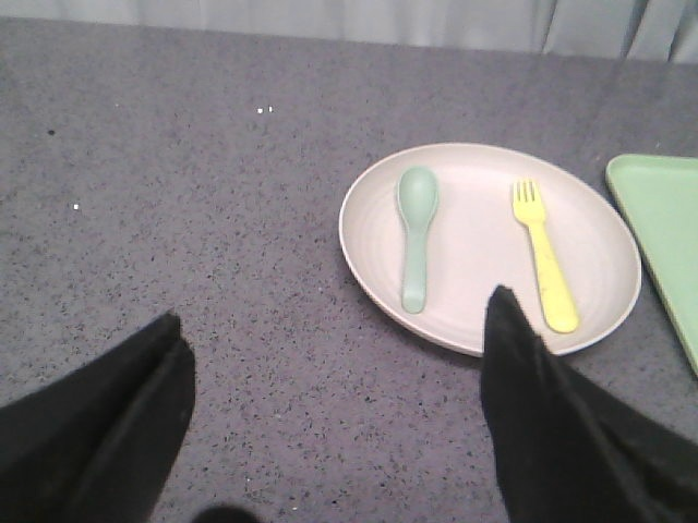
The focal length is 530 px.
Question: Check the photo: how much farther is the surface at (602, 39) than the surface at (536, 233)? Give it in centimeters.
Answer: 24.1

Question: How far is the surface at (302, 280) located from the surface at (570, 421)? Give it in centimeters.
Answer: 33.3

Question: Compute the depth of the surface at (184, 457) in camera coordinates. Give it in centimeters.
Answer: 31.1

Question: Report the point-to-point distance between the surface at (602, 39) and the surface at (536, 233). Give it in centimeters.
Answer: 38.1

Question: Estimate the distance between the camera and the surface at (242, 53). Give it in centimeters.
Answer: 65.4

